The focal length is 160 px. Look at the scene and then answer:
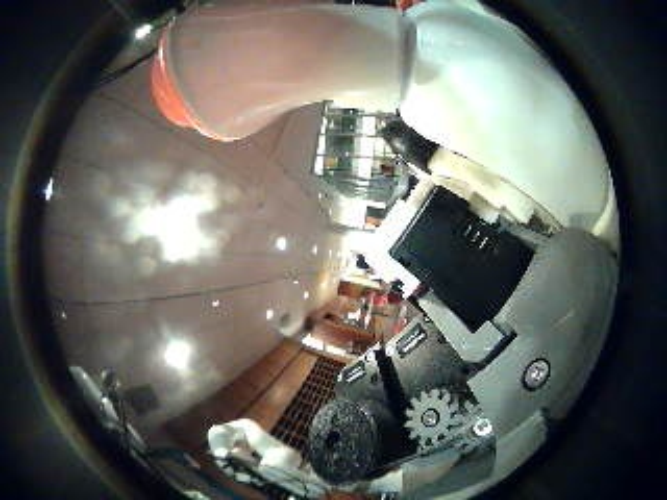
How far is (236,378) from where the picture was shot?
8.306 ft

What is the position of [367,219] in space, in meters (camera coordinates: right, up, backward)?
(1.219, 0.851, -5.130)

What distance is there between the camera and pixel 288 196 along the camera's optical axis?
317.2cm

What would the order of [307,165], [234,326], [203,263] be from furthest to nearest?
[307,165] → [234,326] → [203,263]

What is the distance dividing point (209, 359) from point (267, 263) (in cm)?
217.4

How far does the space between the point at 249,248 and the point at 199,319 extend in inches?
55.93

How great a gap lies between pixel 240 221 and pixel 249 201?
1.177 ft

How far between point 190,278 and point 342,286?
198.29 inches

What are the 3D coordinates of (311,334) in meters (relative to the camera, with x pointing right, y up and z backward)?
(-0.660, -3.047, -4.988)

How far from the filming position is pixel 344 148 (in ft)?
13.90

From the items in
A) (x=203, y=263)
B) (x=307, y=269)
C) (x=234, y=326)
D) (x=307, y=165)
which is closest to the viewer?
(x=203, y=263)

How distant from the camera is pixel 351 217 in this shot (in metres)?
5.33

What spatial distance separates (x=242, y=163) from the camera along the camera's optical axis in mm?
2001

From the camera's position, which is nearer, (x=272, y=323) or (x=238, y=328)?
(x=238, y=328)

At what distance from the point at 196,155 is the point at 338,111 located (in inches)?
165.62

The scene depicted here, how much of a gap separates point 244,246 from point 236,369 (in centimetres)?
277.0

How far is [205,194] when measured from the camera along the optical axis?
1.62 metres

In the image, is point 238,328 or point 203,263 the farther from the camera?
point 238,328

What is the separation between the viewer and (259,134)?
2074 millimetres

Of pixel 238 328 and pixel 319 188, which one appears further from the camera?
pixel 319 188

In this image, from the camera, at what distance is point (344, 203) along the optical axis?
5099 millimetres

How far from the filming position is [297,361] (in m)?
3.62

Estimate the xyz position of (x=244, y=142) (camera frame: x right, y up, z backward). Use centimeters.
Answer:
(-127.2, 152.5, -190.5)
